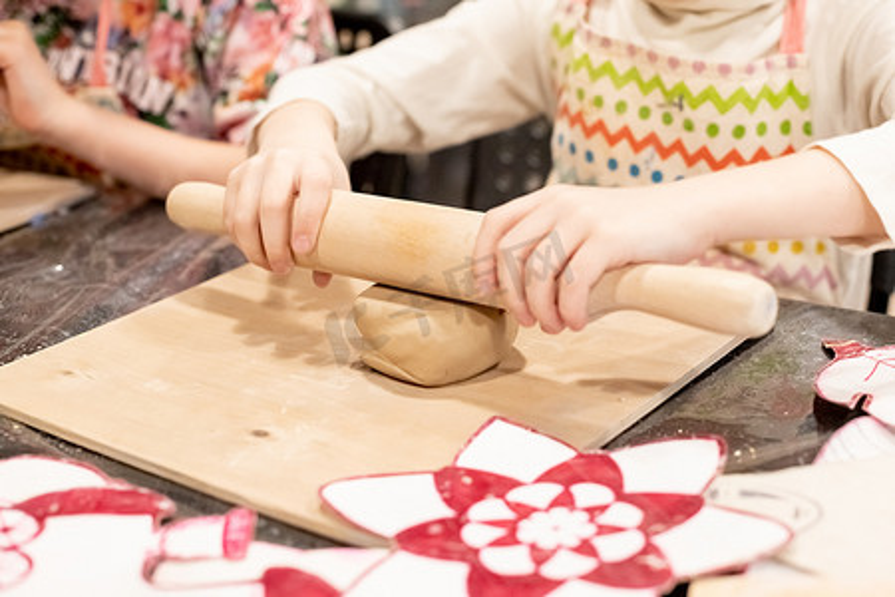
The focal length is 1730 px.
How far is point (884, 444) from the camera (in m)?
0.874
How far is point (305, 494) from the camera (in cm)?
84.0
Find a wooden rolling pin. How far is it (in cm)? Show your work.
Location: (448, 261)
Opposite edges: (168, 201), (776, 315)
Span in pixels = √((776 − 168)² + (315 − 201)²) = 619 px
True span ≈ 34.0 cm
Depth = focal length × true span ÷ span in pixels = 1730 × 34.0 ÷ 619 = 95.0 cm
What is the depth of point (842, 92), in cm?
115.2
